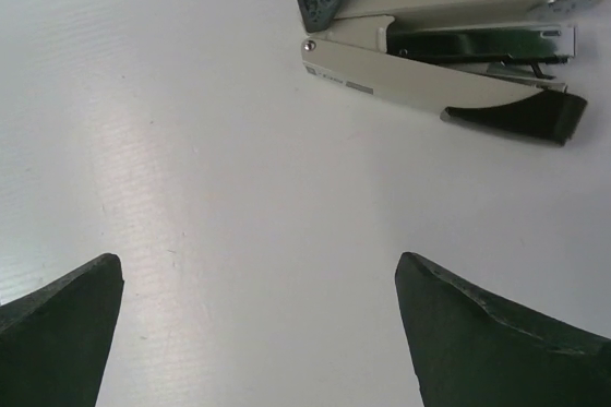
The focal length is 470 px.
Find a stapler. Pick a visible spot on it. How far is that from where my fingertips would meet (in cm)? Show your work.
Where the fingertips would meet: pixel (258, 263), depth ≈ 14.9 cm
Stapler: pixel (444, 50), depth ≈ 25.2 cm
Ahead = object depth - fingertip depth = 25.2 - 14.9 = 10.3 cm
Right of the fingertips ≈ 9.9 cm
Down from the fingertips ≈ -10.3 cm
Distance = √(ahead² + right² + down²) = √(10.3² + 9.9² + (-10.3)²) = 17.6 cm
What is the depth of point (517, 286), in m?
0.251
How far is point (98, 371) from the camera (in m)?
0.128
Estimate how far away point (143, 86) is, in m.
0.304
